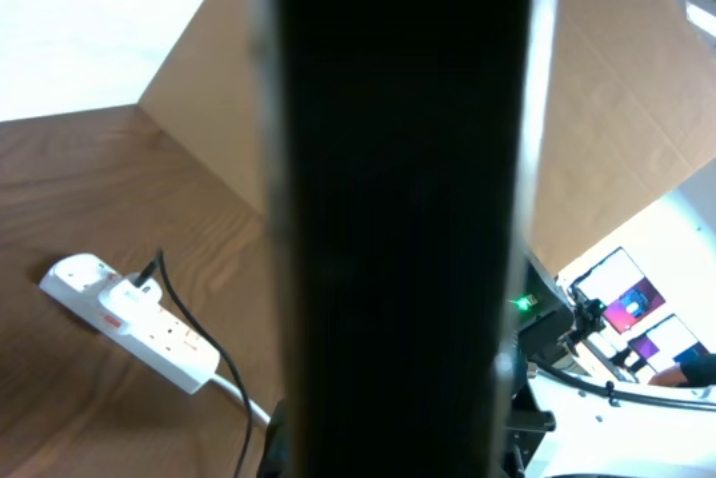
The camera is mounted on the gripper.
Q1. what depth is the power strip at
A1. 17.9 inches.

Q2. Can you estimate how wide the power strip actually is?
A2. 3.0 inches.

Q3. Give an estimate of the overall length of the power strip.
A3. 8.0 inches.

